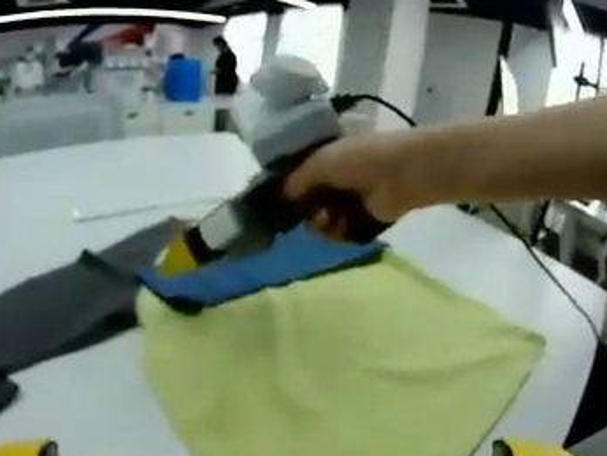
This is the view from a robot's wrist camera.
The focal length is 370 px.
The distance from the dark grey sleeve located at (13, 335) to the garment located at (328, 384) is 25.9 centimeters.
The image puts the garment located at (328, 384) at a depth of 25.2 centimeters.
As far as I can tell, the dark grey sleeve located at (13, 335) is 22.7 centimeters from the camera.
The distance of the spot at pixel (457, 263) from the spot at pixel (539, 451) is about 45.6 centimeters.
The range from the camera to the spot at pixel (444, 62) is 471.1 centimeters.
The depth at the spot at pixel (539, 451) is 7.9 centimeters.
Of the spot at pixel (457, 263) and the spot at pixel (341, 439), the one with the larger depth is the spot at pixel (457, 263).
